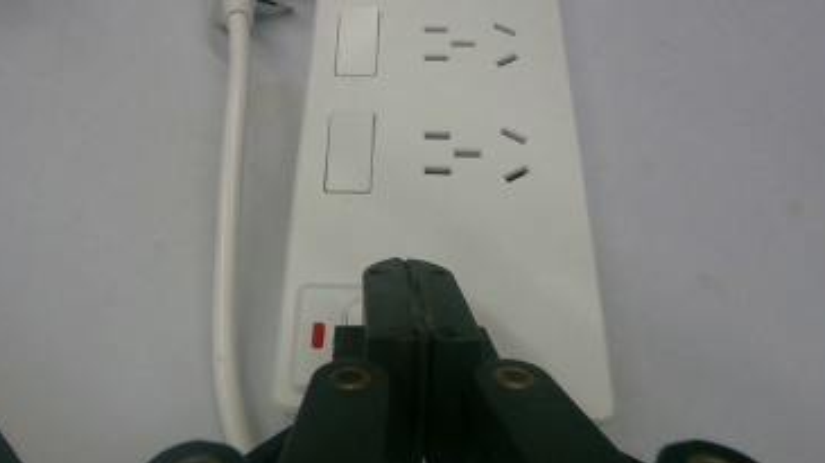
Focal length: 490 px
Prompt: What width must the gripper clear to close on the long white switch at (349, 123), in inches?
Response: Around 0.5 in

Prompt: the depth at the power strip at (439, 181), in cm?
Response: Around 14.5 cm

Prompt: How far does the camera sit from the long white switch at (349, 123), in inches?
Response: Around 6.0 in

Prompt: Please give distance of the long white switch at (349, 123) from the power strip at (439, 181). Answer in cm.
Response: Around 3.5 cm

